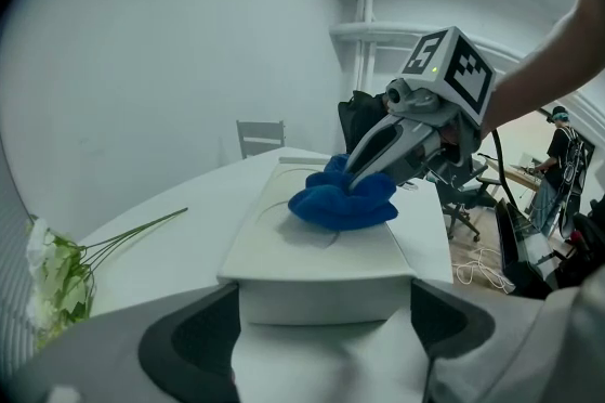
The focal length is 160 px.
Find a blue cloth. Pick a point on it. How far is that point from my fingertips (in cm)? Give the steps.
Where the fingertips would meet: at (334, 276), depth ≈ 11.0 cm
Blue cloth: at (326, 204), depth ≈ 13.2 cm
Forward = object depth - fingertip depth = 13.2 - 11.0 = 2.2 cm
Right of the fingertips ≈ -0.5 cm
Down from the fingertips ≈ -5.1 cm
Total distance = √(forward² + right² + down²) = √(2.2² + (-0.5)² + (-5.1)²) = 5.6 cm
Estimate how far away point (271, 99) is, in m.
1.28
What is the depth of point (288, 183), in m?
0.22
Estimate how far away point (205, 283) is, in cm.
15.6
